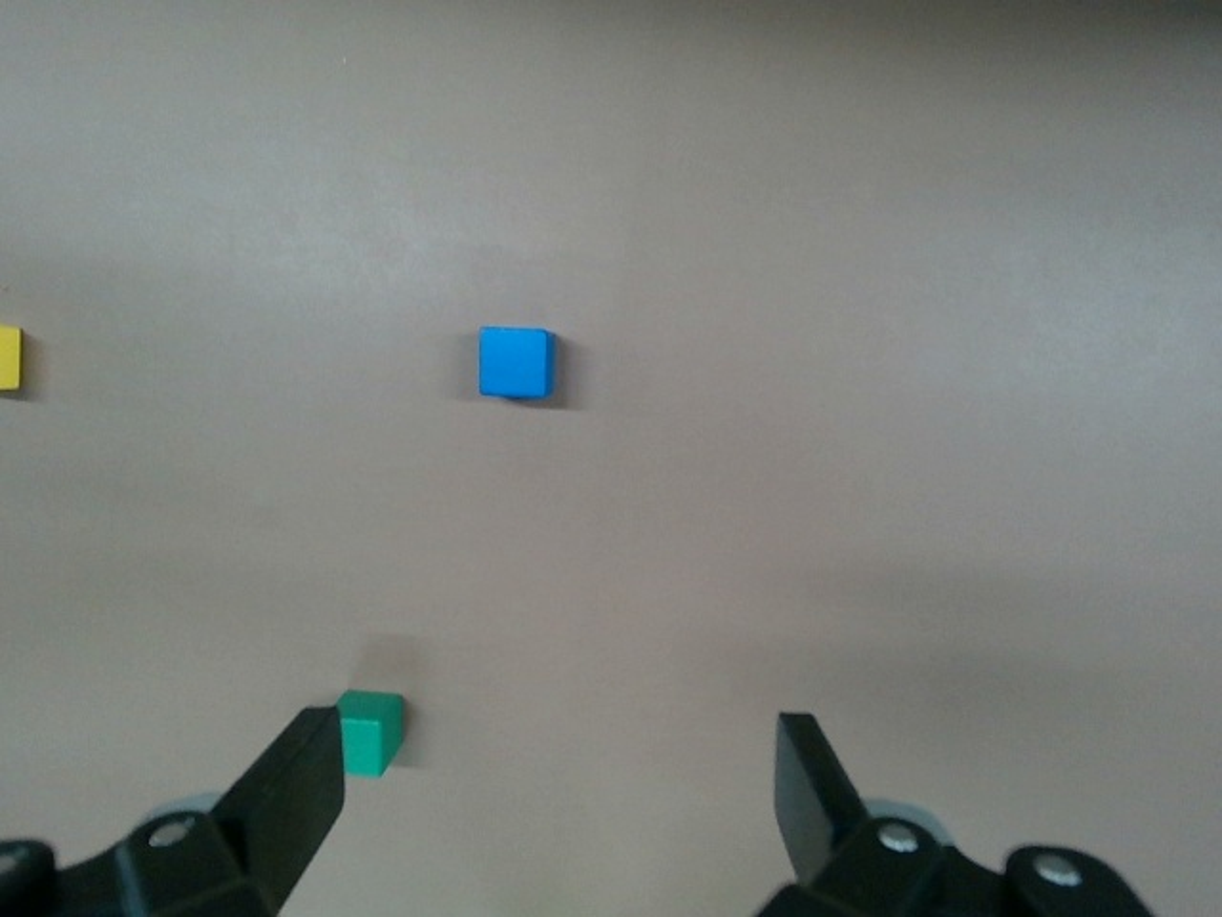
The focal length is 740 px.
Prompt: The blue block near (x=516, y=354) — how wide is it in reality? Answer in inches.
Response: 2.1 inches

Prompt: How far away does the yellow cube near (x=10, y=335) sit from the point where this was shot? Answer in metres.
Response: 0.597 metres

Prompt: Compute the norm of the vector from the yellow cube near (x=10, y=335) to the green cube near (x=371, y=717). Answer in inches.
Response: 16.9 inches

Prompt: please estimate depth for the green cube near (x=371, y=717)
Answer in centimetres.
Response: 60.2 centimetres

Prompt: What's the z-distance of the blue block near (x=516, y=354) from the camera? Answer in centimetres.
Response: 54.6 centimetres

